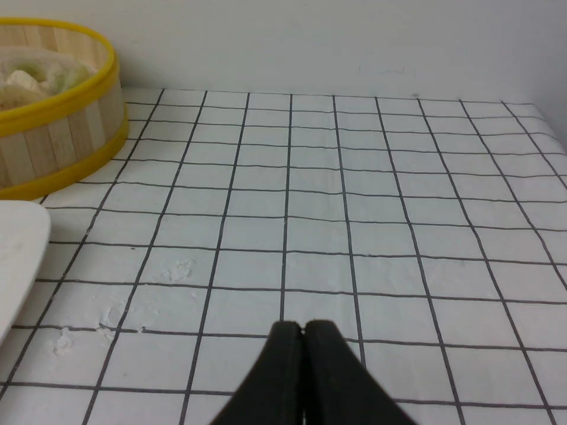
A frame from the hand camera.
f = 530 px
Prompt: As seen in the photo, which lies farther from the camera: the point at 507,290 or the point at 342,69?
Response: the point at 342,69

Prompt: As seen in the photo, which lies farther from the camera: the point at 359,26 or the point at 243,225?
Response: the point at 359,26

Prompt: As seen in the photo, which lies farther from the camera: the point at 240,99 or the point at 60,167?
Response: the point at 240,99

Prompt: Guess how far the point at 492,166 is from the lens.
Response: about 48.2 cm

Prompt: Let me check the distance from the point at 60,167 to the point at 243,225.
Response: about 15.4 cm

